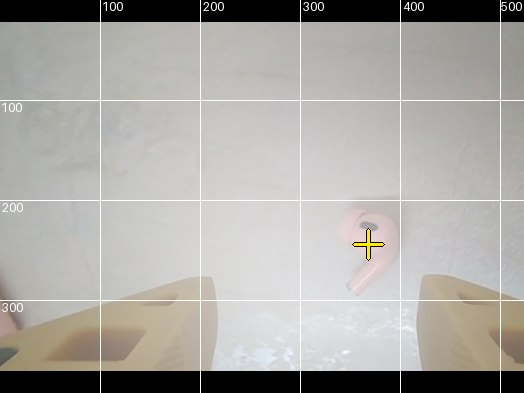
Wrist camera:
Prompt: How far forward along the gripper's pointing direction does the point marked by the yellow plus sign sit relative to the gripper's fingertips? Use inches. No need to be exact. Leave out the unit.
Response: 2

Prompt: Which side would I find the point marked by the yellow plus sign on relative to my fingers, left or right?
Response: right

